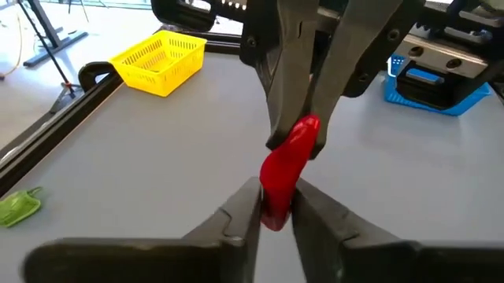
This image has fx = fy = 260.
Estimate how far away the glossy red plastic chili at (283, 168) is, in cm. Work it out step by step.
Actual size ~ 1.3 cm
Opposite edges: (264, 162), (299, 174)
Size in pixels = sqrt((299 - 264)**2 + (174 - 162)**2) = 37 px
Distance = focal length * actual size / size in pixels = 260 * 1.3 / 37 = 9.1 cm
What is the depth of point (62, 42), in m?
2.401
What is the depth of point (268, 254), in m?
0.263
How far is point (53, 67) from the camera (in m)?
2.144
